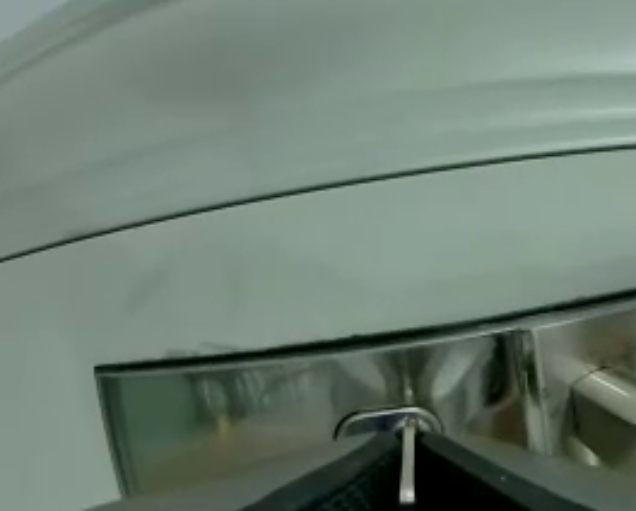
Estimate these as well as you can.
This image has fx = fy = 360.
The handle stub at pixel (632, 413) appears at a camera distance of 6.5 centimetres.
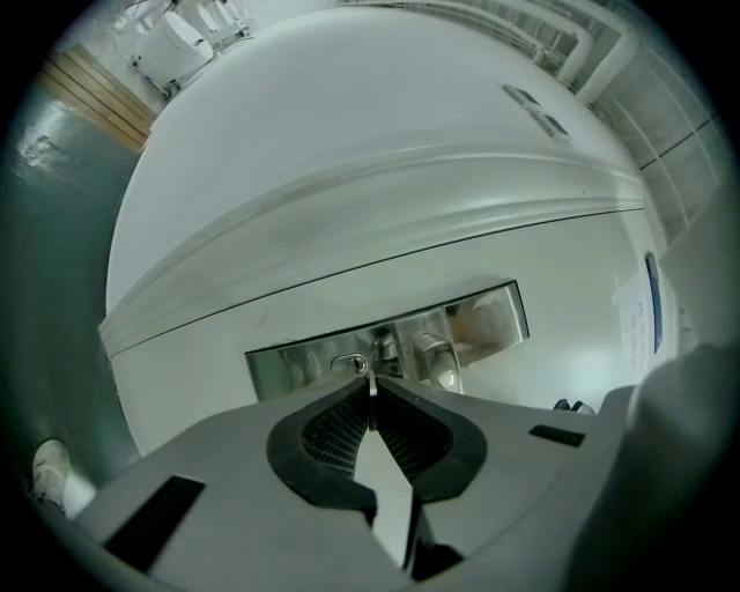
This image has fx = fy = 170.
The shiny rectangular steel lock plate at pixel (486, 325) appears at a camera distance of 15.6 centimetres.
